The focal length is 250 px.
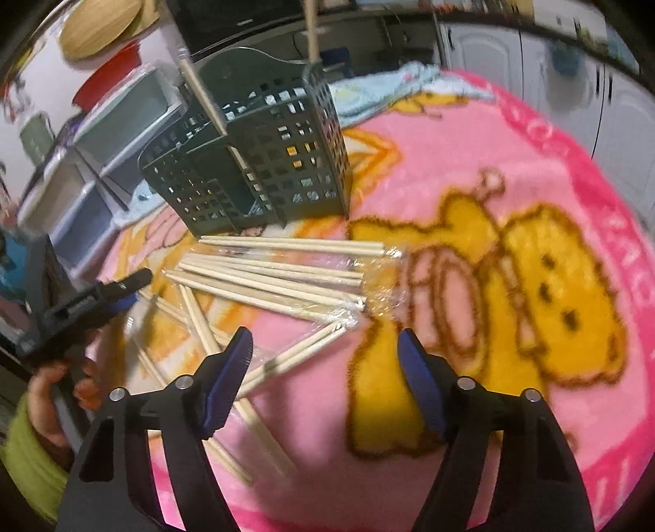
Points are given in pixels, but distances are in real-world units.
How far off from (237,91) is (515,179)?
26.0cm

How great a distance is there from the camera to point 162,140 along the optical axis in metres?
0.19

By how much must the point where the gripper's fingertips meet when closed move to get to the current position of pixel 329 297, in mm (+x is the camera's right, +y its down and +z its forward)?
(2, -18, 33)

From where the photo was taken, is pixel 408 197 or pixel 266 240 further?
pixel 266 240

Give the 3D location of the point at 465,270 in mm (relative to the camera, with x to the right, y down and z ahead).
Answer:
(91, 1, 145)

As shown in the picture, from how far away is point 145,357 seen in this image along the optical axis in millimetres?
181

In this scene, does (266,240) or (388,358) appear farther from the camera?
(266,240)

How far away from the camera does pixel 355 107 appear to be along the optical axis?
0.31 m

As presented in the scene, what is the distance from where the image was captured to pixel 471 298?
0.13 metres

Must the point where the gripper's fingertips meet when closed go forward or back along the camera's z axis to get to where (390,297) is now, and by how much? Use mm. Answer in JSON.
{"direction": "forward", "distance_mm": 23}

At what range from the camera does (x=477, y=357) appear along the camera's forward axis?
0.374 feet

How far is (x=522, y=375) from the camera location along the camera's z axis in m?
0.10

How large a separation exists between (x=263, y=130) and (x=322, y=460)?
0.20m

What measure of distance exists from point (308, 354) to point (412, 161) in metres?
0.20

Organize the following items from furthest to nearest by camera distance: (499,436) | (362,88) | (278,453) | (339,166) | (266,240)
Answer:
(362,88) → (266,240) → (339,166) → (278,453) → (499,436)

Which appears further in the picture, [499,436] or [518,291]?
[518,291]

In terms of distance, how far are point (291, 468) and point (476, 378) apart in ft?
0.37

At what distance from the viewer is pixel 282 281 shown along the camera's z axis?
180mm

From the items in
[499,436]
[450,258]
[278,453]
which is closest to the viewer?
[499,436]

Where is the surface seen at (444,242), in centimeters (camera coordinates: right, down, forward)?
(8.4, -1.9, 16.2)

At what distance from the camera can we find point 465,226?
0.16 metres

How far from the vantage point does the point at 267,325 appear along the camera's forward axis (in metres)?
0.17

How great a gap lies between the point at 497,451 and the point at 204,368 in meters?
0.14

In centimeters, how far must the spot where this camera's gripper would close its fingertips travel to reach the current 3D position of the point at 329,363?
2.2

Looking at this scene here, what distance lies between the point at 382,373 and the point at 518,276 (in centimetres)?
10.8

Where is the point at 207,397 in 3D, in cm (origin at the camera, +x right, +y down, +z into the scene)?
(-3.8, 4.2, 6.8)

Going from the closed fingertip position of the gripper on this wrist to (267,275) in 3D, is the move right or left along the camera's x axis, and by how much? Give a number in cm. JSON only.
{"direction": "left", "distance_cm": 4.6}
